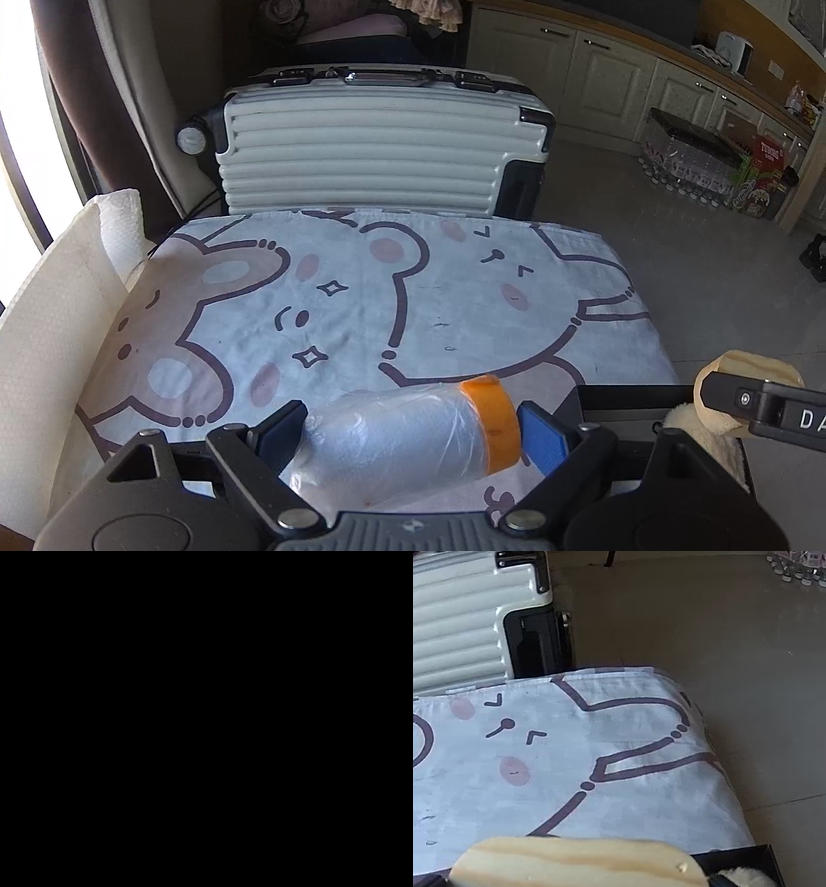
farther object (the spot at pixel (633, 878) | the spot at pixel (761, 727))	The spot at pixel (761, 727).
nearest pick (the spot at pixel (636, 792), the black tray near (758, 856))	The black tray near (758, 856).
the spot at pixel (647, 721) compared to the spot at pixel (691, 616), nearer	The spot at pixel (647, 721).
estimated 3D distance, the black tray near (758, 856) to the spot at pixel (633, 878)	22 cm.
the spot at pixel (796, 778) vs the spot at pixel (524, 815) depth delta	26 cm.
